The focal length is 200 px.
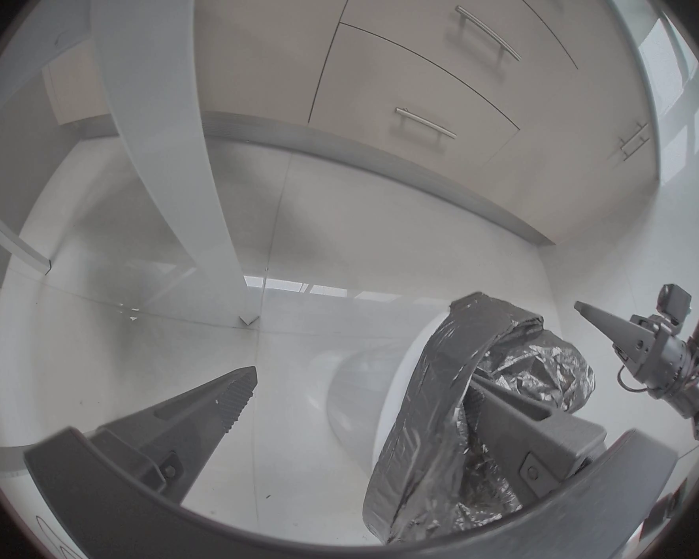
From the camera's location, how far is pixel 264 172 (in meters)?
0.429

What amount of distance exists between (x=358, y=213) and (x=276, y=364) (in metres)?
0.371

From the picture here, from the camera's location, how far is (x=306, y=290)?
36.6 centimetres

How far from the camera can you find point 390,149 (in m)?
0.433

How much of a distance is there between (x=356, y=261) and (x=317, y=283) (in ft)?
0.320

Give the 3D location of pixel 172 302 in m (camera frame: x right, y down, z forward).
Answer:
(-0.291, 0.040, 0.271)

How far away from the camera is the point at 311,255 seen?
15.50 inches

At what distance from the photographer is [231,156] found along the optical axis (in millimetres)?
413

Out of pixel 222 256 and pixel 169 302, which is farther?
pixel 169 302

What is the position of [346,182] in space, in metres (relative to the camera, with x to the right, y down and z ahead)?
(-0.008, -0.255, 0.507)

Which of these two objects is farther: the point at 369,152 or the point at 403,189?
the point at 403,189

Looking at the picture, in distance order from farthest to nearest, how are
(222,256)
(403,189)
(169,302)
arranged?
1. (403,189)
2. (169,302)
3. (222,256)

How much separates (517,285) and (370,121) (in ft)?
2.473

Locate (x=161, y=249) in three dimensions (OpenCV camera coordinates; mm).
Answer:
(-344, -52, 289)

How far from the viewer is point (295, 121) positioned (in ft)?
1.184

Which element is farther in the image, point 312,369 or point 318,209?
point 318,209

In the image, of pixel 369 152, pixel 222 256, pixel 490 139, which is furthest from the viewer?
pixel 369 152

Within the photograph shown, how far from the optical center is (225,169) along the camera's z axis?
395 millimetres

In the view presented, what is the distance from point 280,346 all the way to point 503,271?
0.755 metres

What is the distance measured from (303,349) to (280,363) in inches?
1.76

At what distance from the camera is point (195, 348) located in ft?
0.862

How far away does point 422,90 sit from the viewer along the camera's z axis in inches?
11.55

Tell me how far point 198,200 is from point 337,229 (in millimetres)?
376
